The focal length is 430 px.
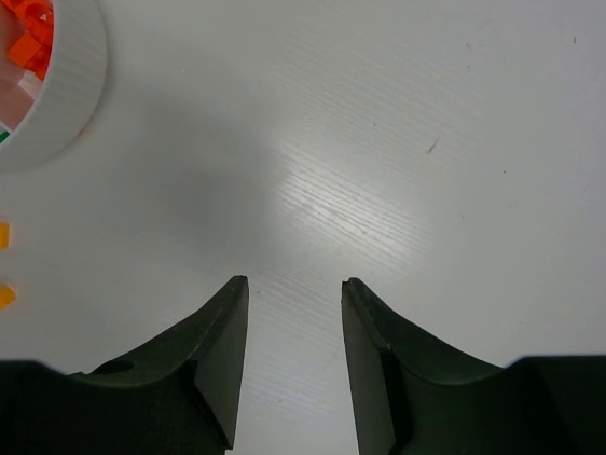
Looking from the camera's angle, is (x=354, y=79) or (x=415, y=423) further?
(x=354, y=79)

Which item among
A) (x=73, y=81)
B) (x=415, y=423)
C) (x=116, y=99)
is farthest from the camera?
(x=116, y=99)

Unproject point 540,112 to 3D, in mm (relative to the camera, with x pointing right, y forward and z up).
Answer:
(175, 309, 85)

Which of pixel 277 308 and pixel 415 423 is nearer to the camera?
pixel 415 423

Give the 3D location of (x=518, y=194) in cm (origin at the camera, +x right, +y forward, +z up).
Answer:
(16.2, 31.8, 2.5)

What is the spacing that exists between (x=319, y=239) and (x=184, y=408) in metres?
0.24

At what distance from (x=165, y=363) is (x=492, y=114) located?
30.0 cm

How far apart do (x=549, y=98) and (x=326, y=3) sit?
0.579 ft

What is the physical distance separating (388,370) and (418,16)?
0.28m

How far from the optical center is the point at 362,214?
30.5 centimetres

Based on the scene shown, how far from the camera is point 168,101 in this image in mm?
275

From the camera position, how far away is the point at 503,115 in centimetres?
30.5

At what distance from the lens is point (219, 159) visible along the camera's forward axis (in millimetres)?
285

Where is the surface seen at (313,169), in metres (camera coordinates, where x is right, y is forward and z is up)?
(0.007, 0.295, 0.040)

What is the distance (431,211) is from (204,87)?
18.2 cm

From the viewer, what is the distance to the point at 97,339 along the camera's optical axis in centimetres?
29.7

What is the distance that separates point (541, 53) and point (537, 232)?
0.13 meters

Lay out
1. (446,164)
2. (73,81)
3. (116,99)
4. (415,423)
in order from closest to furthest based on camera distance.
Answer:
(415,423) < (73,81) < (116,99) < (446,164)

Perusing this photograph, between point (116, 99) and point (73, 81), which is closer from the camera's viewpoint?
point (73, 81)

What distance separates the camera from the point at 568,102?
0.31 meters

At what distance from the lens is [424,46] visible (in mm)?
289

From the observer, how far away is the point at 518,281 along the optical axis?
332 millimetres

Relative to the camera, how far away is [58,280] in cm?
28.6
